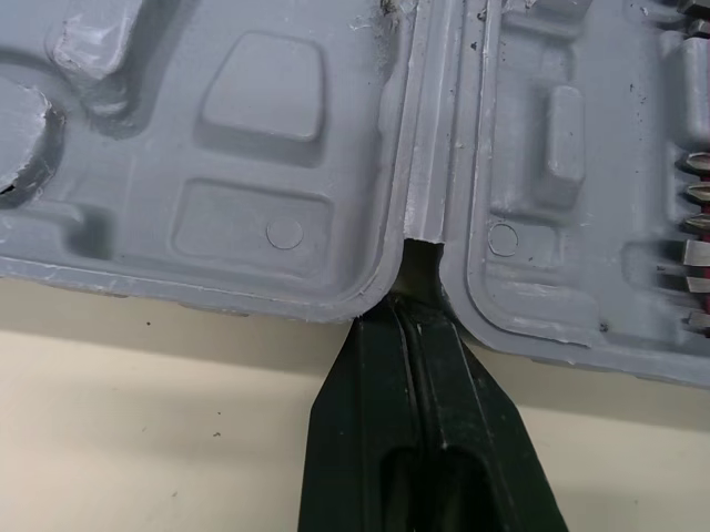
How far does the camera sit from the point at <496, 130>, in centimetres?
10.1 cm
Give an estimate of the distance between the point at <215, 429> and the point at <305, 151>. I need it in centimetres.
6.2 cm
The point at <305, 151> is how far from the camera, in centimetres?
9.6 cm
